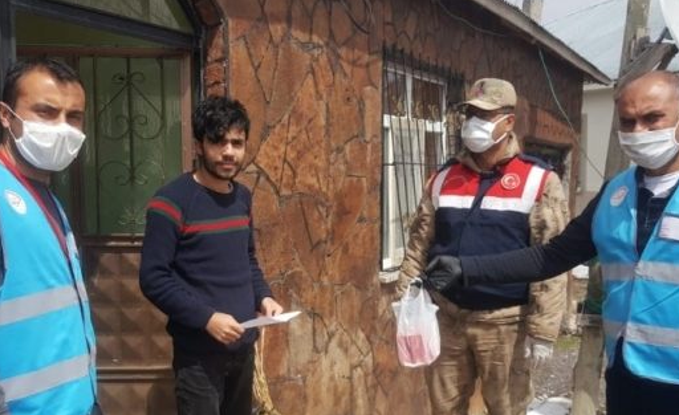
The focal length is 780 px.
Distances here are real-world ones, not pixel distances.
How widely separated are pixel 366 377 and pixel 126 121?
94.4 inches

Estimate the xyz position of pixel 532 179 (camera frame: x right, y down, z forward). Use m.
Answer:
(0.83, -0.12, 3.41)

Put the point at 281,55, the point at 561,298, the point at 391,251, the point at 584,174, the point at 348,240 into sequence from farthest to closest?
the point at 584,174
the point at 391,251
the point at 348,240
the point at 281,55
the point at 561,298

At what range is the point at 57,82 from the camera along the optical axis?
6.67ft

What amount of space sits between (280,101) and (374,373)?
7.02 ft

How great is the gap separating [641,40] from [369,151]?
2354 mm

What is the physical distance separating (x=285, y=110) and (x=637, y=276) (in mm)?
2184

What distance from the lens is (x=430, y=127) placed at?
248 inches

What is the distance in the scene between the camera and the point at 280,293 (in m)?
4.04

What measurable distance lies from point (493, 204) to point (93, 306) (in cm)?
194

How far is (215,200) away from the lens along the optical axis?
2808mm

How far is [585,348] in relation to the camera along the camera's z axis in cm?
658

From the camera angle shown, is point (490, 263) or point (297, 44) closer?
point (490, 263)

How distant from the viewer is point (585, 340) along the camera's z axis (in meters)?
6.61

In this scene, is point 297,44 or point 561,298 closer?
point 561,298

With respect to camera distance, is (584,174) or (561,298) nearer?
(561,298)

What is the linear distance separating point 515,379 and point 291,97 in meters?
1.83

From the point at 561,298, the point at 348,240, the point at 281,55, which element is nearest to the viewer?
the point at 561,298

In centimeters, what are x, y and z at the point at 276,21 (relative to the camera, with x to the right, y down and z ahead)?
(-32, -95, 402)

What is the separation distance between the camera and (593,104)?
52.4 ft

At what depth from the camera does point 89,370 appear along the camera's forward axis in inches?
83.3

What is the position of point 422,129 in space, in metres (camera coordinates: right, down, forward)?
(0.65, -0.61, 6.14)

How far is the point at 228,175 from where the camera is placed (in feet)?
9.24
